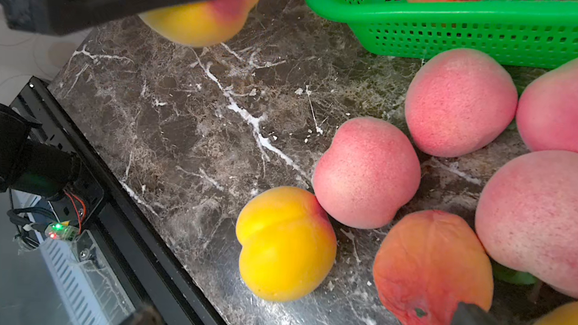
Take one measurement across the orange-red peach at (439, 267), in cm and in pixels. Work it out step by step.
True span ≈ 7.0 cm
Opposite edges: (386, 308), (478, 239)
Span in pixels = √((478 − 386)² + (308 − 239)²) = 115 px
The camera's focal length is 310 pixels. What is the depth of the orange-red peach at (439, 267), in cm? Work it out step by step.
Depth = focal length × true span / span in pixels = 310 × 7.0 / 115 = 18.9 cm
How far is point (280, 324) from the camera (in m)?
0.269
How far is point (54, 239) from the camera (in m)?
0.389
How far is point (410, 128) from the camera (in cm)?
24.5
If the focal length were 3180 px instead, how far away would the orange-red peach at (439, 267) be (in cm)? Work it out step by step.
Depth = focal length × true span / span in pixels = 3180 × 7.0 / 115 = 193.6 cm
